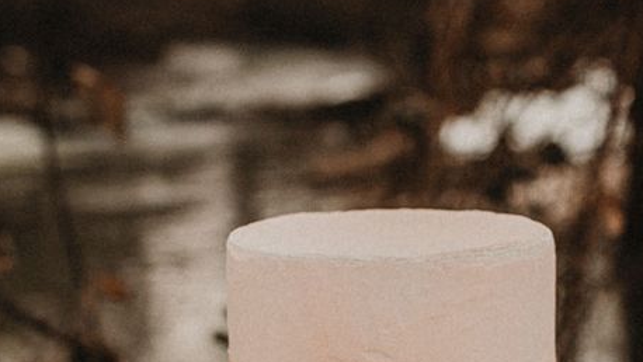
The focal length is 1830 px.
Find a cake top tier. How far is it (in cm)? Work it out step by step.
Location: (396, 307)
Edges: (228, 299), (551, 316)
Size in pixels = sqrt((551 - 228)^2 + (316 - 299)^2) = 323 px
Real size: about 15.3 cm
Depth = focal length * real size / size in pixels = 1830 * 15.3 / 323 = 86.7 cm
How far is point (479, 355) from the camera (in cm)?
86.7
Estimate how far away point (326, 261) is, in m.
0.850
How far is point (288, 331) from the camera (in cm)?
86.7
